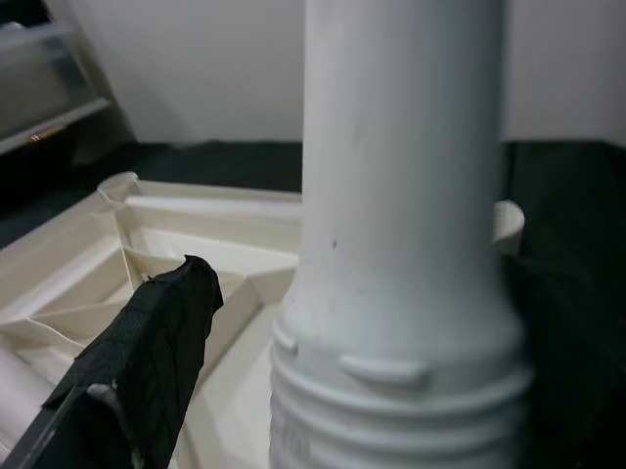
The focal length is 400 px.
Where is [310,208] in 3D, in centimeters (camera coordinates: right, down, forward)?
(-0.1, -0.4, 6.7)

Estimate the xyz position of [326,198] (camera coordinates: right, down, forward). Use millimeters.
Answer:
(1, -6, 65)

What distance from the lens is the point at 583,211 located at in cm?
34.4

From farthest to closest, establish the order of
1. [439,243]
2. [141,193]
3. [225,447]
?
[141,193] > [225,447] > [439,243]

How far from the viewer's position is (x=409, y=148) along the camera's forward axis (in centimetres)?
6.1

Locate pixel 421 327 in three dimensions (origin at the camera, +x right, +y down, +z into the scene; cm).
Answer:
(1.6, 1.5, 6.2)

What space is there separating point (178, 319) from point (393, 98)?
0.056 m

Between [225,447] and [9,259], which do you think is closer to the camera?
[225,447]

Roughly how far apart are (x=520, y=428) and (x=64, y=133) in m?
0.825

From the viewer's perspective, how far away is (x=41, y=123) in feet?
2.216

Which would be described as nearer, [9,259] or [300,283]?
[300,283]

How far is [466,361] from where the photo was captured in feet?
0.203

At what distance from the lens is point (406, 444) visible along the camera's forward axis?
0.062 metres

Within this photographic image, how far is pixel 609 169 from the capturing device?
0.388 m

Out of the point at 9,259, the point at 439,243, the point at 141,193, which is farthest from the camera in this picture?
the point at 141,193

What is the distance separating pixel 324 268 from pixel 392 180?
0.72 inches

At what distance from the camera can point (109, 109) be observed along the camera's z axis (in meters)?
0.786

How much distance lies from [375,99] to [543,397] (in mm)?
56

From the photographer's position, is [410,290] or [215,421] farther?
[215,421]

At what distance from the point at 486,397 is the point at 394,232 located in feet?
0.097

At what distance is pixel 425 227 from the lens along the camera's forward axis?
0.201ft

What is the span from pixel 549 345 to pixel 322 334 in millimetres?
38

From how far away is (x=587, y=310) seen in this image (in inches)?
2.57
